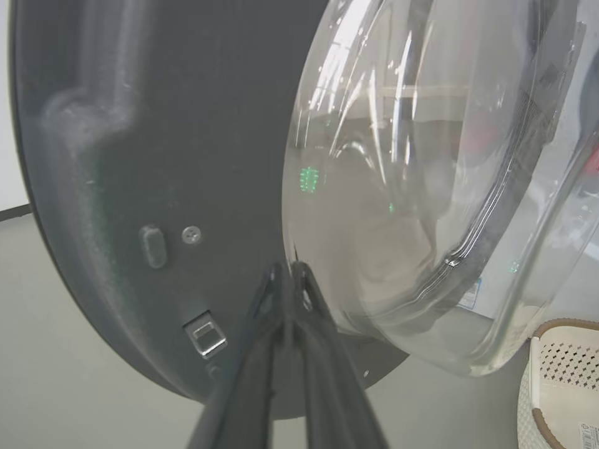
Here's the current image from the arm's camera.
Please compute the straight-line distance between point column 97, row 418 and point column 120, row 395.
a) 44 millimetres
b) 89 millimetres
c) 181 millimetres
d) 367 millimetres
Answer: a) 44 millimetres
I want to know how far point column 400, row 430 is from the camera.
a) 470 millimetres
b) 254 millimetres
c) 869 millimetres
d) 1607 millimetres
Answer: a) 470 millimetres
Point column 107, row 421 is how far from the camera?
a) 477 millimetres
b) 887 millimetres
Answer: a) 477 millimetres
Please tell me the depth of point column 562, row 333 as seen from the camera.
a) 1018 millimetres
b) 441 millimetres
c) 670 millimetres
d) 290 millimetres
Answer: b) 441 millimetres
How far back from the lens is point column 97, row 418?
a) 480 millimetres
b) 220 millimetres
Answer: a) 480 millimetres
